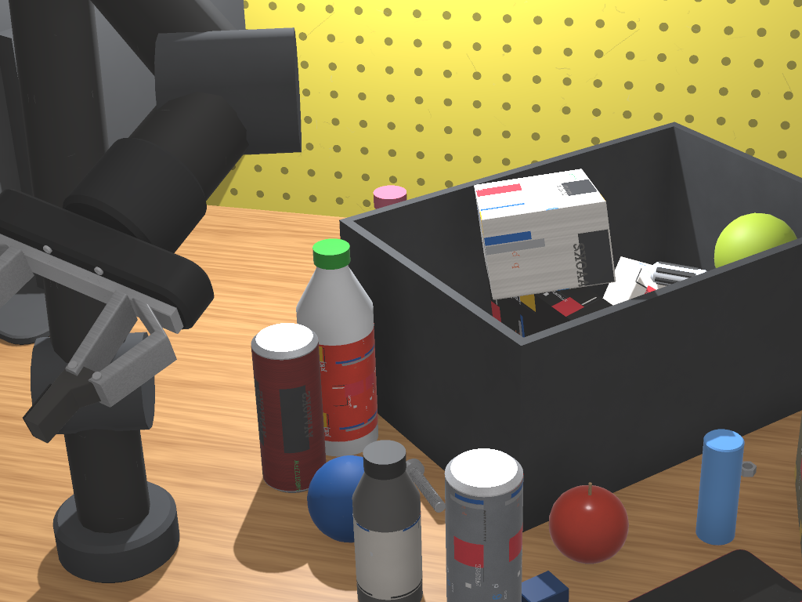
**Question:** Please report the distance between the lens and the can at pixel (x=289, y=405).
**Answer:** Approximately 1135 mm

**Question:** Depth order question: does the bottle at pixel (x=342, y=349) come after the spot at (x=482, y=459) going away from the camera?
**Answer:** Yep

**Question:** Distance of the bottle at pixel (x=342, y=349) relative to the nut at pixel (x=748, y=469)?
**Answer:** Approximately 345 mm

